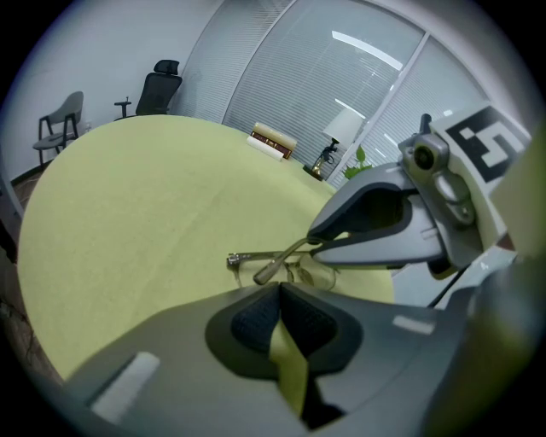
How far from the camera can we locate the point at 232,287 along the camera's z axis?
99mm

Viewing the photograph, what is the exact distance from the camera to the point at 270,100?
30.91 inches

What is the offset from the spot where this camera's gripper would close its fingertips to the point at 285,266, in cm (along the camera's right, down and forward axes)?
(0.3, 0.3, 3.2)

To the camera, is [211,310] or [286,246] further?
[286,246]

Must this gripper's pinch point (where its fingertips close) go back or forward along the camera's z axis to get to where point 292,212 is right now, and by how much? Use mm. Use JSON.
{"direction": "forward", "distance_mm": 129}

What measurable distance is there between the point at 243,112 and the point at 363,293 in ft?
4.331

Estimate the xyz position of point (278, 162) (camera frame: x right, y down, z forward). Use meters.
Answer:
(0.011, -0.216, 0.485)

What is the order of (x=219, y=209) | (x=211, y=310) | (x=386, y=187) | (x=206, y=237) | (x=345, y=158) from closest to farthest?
(x=211, y=310) < (x=386, y=187) < (x=206, y=237) < (x=219, y=209) < (x=345, y=158)

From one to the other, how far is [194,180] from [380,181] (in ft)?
0.761

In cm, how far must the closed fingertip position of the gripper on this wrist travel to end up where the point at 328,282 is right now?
7.7

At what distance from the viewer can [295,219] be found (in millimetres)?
227

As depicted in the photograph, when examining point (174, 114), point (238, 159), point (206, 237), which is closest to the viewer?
point (206, 237)

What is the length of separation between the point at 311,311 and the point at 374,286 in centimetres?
22.9

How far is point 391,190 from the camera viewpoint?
91 mm

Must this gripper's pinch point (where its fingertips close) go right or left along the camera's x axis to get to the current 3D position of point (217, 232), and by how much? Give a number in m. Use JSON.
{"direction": "left", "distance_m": 0.071}

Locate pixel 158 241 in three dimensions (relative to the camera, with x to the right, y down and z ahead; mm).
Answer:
(-106, 22, 91)

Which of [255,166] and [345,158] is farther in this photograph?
[345,158]

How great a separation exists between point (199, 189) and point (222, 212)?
2.08 inches

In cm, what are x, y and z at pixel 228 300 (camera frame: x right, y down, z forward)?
(-2.8, 5.0, 6.6)

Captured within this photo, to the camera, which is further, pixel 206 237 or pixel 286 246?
pixel 286 246

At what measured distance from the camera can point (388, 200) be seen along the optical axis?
0.105 metres

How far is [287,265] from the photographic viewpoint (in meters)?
0.143

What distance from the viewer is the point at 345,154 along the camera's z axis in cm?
76.7

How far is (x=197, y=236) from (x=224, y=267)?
42 mm

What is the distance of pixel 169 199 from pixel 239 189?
0.357 ft

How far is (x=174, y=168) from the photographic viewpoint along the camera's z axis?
6.60 inches

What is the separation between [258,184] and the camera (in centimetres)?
25.8
